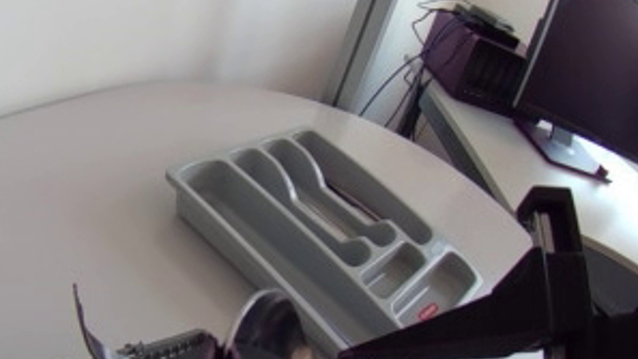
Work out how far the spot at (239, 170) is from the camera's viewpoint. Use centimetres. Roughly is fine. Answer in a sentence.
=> Along the camera's viewing axis, the spot at (239, 170) is 61 cm out.
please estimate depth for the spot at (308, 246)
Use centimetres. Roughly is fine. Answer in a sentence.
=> Measured from the camera, the spot at (308, 246) is 56 cm away.
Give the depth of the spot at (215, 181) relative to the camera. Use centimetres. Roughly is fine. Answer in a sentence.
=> The distance from the camera to the spot at (215, 181) is 62 cm.
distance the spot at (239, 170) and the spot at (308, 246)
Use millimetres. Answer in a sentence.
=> The distance from the spot at (239, 170) to the spot at (308, 246) is 132 mm.
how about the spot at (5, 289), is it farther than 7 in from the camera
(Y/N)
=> Y.
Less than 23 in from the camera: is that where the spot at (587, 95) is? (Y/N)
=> N.
